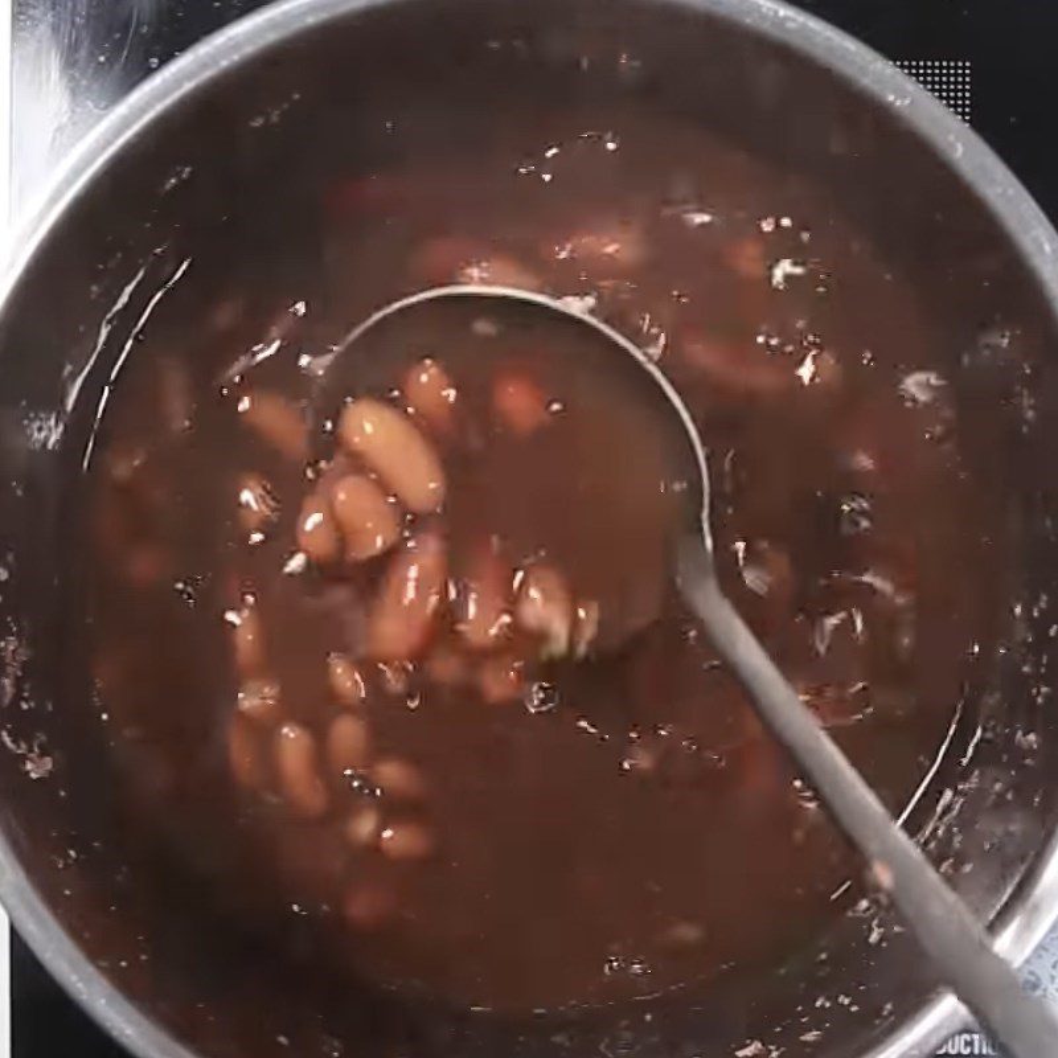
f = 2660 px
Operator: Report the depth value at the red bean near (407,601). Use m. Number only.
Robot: 0.454
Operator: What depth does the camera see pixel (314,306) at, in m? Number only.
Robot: 0.466
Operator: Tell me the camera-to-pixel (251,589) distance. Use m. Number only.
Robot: 0.463
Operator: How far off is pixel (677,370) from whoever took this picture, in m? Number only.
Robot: 0.465
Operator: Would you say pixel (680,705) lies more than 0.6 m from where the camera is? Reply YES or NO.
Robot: NO
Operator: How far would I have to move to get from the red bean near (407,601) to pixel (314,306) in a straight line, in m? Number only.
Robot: 0.055
